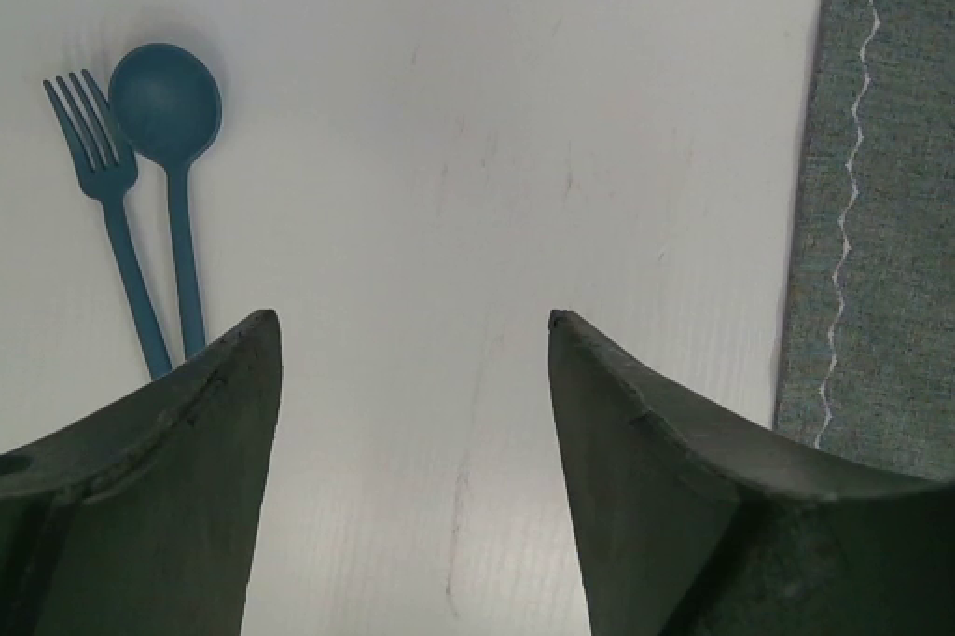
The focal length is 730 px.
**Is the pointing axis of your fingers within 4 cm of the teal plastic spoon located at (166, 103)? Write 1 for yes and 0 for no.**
0

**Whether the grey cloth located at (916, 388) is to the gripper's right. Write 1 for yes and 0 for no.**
1

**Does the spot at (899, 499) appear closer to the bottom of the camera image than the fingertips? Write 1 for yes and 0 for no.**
1

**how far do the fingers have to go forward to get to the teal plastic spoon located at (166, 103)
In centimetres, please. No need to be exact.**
13 cm

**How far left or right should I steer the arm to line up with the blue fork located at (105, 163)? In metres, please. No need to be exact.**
left 0.12 m

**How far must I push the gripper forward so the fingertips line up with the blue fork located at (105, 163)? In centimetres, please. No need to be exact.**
12 cm

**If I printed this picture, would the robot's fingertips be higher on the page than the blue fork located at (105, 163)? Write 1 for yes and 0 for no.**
0

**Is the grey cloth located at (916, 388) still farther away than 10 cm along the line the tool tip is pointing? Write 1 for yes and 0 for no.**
0

